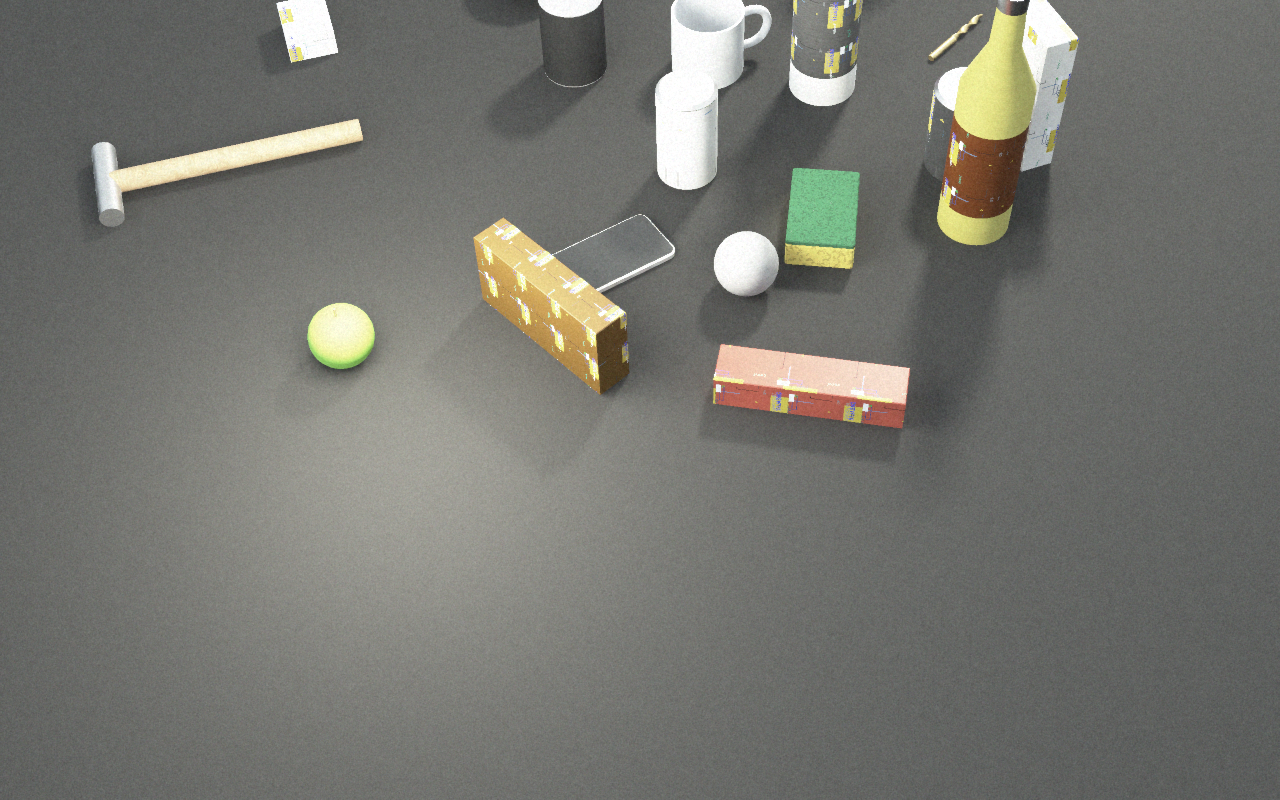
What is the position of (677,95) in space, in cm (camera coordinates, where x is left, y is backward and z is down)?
(-3.9, -171.3, -31.9)

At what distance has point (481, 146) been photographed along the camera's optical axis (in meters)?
1.851

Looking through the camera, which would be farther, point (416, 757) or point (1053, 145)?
point (1053, 145)

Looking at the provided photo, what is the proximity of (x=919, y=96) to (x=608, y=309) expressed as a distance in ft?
1.770

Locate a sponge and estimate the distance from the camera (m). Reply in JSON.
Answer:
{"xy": [822, 218], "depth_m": 1.715}

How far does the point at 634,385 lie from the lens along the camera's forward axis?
1629 millimetres

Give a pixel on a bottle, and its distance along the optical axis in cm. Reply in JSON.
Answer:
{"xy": [988, 133], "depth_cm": 161.2}

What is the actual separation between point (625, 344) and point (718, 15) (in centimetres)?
51.5

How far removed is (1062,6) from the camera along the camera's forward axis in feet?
6.480

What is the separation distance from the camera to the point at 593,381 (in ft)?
5.300

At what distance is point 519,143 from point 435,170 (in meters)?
0.101

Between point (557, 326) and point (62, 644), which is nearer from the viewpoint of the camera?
point (62, 644)

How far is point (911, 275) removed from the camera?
5.612 feet

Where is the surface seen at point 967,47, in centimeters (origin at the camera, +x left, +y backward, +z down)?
(-38.7, -193.3, -41.7)

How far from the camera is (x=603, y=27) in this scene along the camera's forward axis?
6.134ft

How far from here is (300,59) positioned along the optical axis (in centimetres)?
195.0

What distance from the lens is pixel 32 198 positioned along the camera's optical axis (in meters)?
1.819

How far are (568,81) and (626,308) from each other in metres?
0.349

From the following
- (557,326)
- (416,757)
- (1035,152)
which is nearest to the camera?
(416,757)
